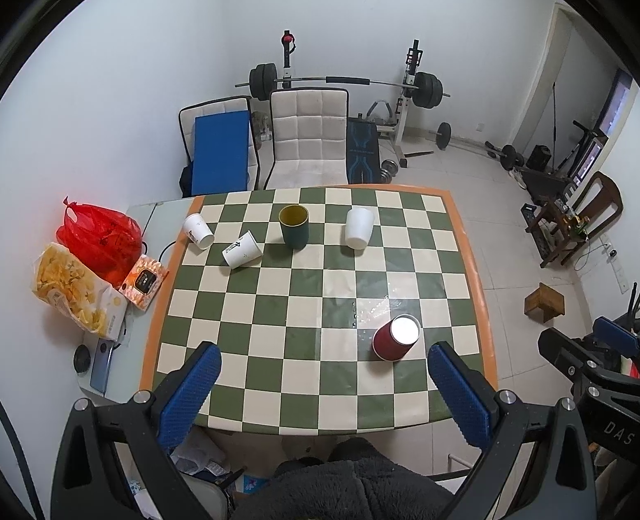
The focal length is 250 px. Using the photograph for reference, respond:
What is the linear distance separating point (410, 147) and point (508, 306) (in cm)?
176.0

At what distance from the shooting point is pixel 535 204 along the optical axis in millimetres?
1947

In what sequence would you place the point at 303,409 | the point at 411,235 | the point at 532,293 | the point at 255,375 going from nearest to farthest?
the point at 303,409 < the point at 255,375 < the point at 411,235 < the point at 532,293

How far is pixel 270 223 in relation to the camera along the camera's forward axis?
0.735 m

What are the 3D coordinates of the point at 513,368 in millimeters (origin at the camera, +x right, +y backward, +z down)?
(1223, -1138, 669)

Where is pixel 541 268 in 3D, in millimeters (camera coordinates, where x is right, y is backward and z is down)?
(1874, -1534, 51)

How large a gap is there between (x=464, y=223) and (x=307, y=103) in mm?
1447

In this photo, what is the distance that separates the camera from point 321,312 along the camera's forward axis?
1.936 feet

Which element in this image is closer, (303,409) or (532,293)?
(303,409)

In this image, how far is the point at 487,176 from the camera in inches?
83.72

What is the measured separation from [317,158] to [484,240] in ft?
4.560

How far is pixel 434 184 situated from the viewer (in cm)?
198.2

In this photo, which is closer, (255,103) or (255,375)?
(255,375)

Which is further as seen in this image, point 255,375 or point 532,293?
point 532,293

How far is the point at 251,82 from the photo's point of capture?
4.997 feet

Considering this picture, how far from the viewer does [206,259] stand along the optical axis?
2.196ft

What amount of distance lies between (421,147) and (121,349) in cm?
279.4

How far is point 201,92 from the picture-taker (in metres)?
1.254

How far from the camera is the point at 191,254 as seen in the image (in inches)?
26.70

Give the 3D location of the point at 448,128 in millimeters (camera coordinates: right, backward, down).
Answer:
(1308, -2101, -1356)

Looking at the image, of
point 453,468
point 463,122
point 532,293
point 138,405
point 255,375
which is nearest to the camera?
point 138,405

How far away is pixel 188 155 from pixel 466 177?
2.349 meters

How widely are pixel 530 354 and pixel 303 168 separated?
189.3cm
